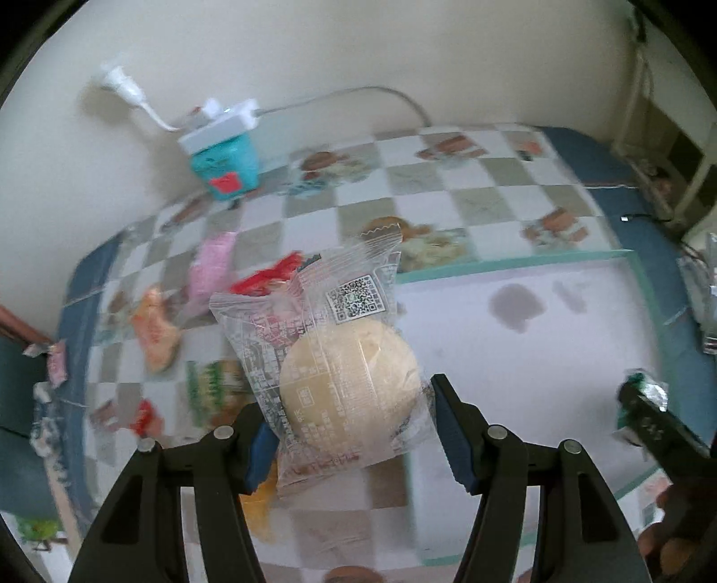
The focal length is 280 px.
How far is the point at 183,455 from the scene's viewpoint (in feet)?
0.21

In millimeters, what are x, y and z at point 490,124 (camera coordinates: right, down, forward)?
(216, -297, 335)

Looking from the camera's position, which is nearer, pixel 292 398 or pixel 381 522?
pixel 292 398

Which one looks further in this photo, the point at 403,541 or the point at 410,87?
the point at 410,87

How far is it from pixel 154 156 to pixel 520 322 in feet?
1.80

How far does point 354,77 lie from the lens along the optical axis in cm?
27.7

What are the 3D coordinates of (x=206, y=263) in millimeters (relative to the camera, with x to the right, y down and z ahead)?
(-157, -47, 254)

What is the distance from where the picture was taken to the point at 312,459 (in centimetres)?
9.3

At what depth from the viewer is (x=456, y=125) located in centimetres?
33.9

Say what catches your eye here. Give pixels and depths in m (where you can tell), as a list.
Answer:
- clear wrapper [340,381]
- teal box [224,166]: 0.296 m

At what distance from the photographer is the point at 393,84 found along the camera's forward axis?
0.953 feet

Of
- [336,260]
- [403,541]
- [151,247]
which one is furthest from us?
[151,247]

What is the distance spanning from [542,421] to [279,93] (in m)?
0.48

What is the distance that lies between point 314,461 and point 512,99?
526 millimetres

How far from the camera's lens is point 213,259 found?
25.8 centimetres

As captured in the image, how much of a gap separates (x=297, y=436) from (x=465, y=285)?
0.642 ft

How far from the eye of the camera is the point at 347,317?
0.330 ft

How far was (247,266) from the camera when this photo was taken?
28.9 centimetres
